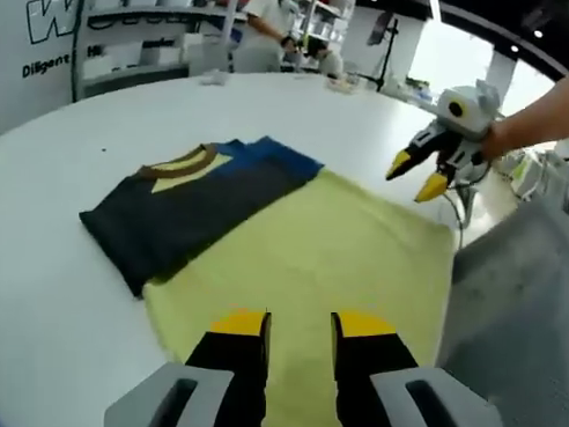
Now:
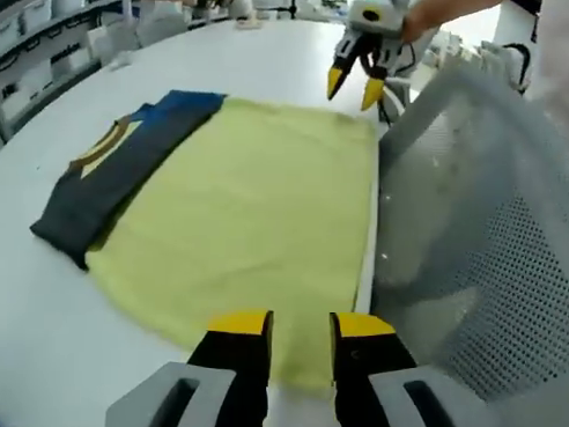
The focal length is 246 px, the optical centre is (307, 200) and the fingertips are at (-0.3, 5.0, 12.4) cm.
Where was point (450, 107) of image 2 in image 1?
[524, 237]
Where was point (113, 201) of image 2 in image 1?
[189, 241]
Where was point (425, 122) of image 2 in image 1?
[496, 246]
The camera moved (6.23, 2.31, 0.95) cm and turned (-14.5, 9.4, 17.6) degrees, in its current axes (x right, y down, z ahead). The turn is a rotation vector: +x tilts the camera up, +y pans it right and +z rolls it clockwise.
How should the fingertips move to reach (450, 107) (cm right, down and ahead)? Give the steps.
In image 1: (524, 237)
Lens distortion: too large to triangulate
Depth ≈ 23.1 cm
Right of the camera ≈ 16.3 cm
Down from the camera ≈ -10.7 cm
Offset = (right, down, depth) - fingertips = (16.3, -10.7, 23.1) - (-0.3, 5.0, 12.4) = (16.6, -15.7, 10.7) cm
Would the fingertips close on that exact spot? no
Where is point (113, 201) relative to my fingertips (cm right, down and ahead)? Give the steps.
In image 1: (189, 241)
Lens distortion: too large to triangulate
Depth ≈ 20.8 cm
Right of the camera ≈ -21.3 cm
Down from the camera ≈ 0.1 cm
Offset = (right, down, depth) - fingertips = (-21.3, 0.1, 20.8) - (-0.3, 5.0, 12.4) = (-21.0, -4.9, 8.4) cm
Would the fingertips close on that exact spot? no
